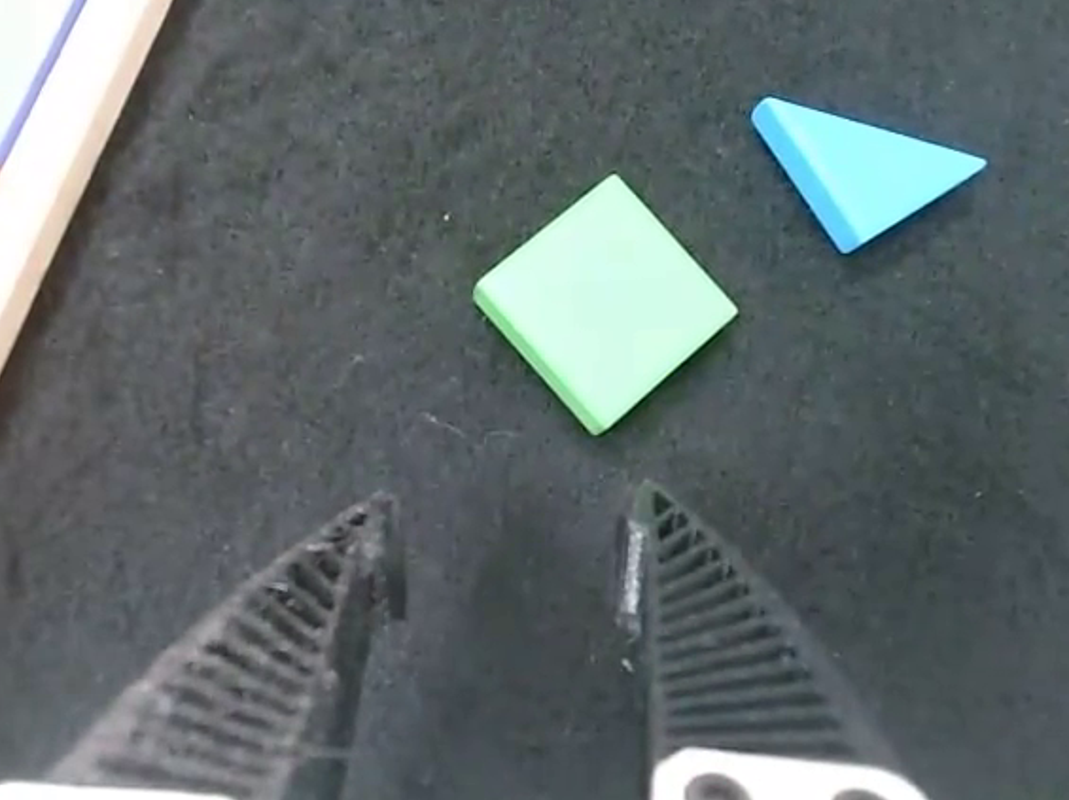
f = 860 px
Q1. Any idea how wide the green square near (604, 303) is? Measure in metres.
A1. roughly 0.036 metres

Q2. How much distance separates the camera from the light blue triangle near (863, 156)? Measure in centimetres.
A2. roughly 16.9 centimetres

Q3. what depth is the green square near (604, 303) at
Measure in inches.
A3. roughly 6.2 inches

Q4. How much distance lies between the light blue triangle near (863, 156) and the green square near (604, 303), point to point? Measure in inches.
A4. roughly 2.4 inches

